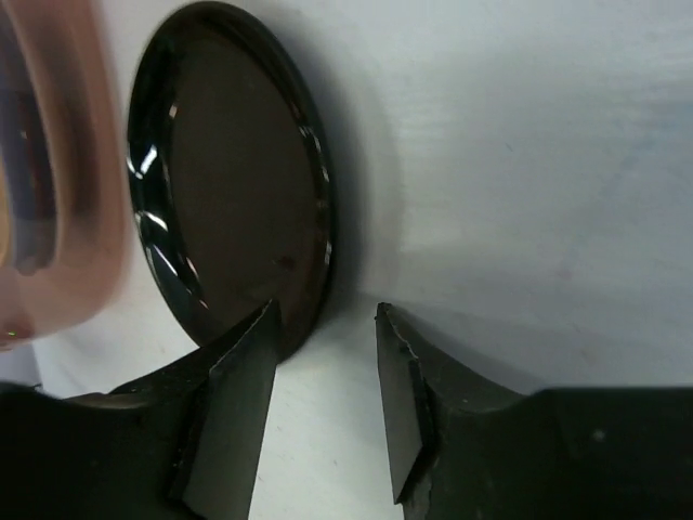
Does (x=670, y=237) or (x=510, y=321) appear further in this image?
(x=510, y=321)

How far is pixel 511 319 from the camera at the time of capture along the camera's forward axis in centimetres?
12.0

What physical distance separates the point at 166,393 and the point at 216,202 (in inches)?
5.63

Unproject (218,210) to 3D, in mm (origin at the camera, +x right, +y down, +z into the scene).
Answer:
(-61, -26, 200)

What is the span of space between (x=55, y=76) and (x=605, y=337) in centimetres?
33.6

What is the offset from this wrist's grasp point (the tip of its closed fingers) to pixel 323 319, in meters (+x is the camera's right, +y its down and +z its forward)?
(-0.003, 0.005, 0.024)

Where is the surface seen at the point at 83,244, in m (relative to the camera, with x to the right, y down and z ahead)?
(-0.192, -0.016, 0.306)

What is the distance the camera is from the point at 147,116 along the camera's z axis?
208 mm

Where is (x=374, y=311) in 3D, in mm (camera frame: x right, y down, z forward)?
(10, 16, 153)

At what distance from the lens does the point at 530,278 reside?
115 millimetres

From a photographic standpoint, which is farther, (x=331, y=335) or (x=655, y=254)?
(x=331, y=335)

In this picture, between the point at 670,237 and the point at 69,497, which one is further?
the point at 670,237

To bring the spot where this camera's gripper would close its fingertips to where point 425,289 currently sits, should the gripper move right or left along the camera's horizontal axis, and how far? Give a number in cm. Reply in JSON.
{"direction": "right", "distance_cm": 3.2}

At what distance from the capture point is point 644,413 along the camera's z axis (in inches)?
1.24

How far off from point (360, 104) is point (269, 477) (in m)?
0.195

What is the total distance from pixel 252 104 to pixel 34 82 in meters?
0.203

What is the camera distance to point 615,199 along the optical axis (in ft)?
0.324

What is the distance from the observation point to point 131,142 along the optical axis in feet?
0.717

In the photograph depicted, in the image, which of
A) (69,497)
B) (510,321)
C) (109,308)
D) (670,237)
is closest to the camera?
(69,497)

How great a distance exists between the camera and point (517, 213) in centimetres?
11.4

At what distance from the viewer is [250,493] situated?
10.2cm

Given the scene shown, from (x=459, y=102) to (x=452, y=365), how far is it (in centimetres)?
7.4

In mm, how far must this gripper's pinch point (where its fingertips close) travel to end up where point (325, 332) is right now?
27

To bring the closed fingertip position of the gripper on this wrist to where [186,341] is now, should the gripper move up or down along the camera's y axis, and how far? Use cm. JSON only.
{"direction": "down", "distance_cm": 3.0}

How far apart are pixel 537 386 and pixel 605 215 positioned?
5.0cm

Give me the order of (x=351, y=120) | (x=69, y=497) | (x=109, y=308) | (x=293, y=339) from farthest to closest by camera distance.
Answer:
(x=109, y=308), (x=293, y=339), (x=351, y=120), (x=69, y=497)

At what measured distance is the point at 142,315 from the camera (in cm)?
29.6
